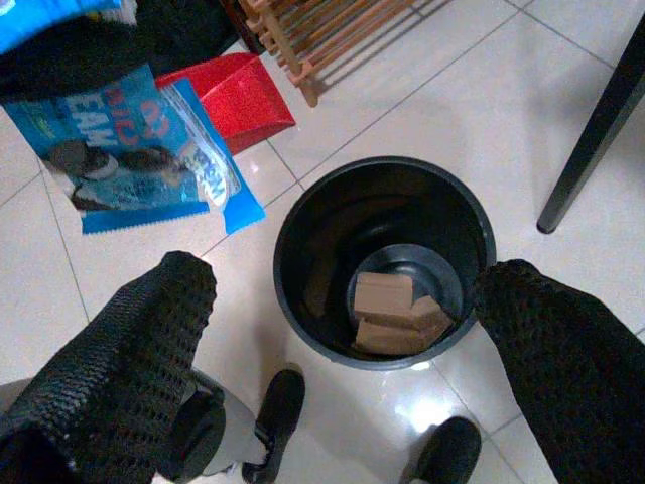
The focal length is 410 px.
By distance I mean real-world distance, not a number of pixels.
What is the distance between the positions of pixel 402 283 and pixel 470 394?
193 millimetres

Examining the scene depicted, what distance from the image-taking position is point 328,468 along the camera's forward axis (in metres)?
0.640

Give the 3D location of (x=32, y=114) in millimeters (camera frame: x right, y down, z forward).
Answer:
(-124, -54, 174)

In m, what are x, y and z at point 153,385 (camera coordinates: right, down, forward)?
(-0.029, 0.025, 0.071)

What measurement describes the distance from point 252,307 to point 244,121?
422 millimetres

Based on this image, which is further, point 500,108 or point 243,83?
point 243,83

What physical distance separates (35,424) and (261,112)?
0.911m

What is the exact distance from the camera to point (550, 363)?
2.90 inches

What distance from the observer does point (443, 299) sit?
25.68 inches

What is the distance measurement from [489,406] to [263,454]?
33.4 cm

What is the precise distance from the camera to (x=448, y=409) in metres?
0.613

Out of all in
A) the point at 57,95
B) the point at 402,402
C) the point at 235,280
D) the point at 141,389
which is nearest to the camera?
the point at 141,389

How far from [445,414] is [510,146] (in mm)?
458

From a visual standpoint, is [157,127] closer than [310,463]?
Yes

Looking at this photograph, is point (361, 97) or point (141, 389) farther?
point (361, 97)

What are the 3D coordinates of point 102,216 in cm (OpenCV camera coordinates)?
(-11.5, -1.2, 21.3)

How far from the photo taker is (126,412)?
0.063 meters

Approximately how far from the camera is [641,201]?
614 mm

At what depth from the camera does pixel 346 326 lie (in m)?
0.646

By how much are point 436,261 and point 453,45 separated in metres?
0.450

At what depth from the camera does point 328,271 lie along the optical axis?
0.634 meters

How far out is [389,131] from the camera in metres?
0.794

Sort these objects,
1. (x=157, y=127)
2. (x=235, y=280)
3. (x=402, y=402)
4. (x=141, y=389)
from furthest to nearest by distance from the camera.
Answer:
(x=235, y=280) → (x=402, y=402) → (x=157, y=127) → (x=141, y=389)
